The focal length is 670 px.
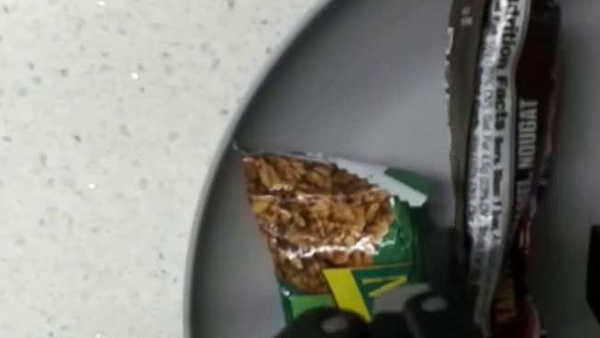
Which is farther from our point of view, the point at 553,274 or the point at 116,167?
the point at 116,167

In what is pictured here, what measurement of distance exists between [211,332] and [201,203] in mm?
44

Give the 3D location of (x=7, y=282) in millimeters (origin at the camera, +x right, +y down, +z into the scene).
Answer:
(-96, 38, 239)

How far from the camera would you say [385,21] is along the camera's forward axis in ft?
0.615

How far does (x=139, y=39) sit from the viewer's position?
21.1cm

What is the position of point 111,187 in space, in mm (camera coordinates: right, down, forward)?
(-58, 6, 222)

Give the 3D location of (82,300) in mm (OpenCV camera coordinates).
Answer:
(-71, 44, 233)

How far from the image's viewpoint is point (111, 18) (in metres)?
0.212

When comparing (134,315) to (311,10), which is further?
(134,315)

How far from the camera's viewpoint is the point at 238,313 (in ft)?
0.699

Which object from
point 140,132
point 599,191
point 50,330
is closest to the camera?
point 599,191

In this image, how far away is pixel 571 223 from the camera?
0.182 meters

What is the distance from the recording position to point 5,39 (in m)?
0.223

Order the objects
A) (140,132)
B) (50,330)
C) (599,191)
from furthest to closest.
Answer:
(50,330) → (140,132) → (599,191)

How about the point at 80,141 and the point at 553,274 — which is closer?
the point at 553,274

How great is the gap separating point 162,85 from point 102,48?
0.021m

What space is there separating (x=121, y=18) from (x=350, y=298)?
10.7 centimetres

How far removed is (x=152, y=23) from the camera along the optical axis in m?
0.209

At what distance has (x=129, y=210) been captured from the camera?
22.2 centimetres

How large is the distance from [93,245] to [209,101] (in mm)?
63

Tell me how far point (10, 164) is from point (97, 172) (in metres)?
0.030

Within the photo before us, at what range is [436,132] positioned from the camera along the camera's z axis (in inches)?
7.43

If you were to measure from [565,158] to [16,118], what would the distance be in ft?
0.551
